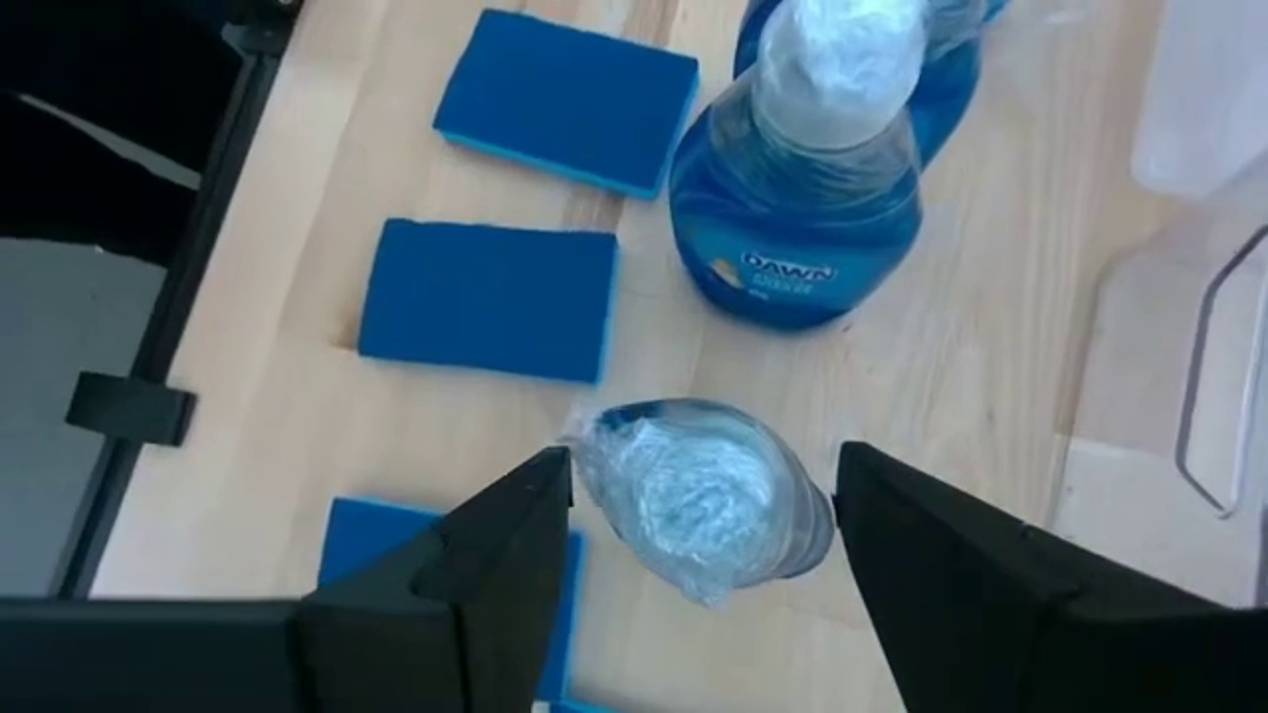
Does the blue sponge at (490, 296) surpass 5.7 inches in width?
1) No
2) Yes
-> 1
I'm trying to figure out if the blue sponge at (490, 296) or the bottle at (795, 179) is closer to the camera. Which?
1) the blue sponge
2) the bottle
-> 2
Tell me the actual length of the blue sponge at (490, 296).
1) 6 inches
2) 4 inches
-> 2
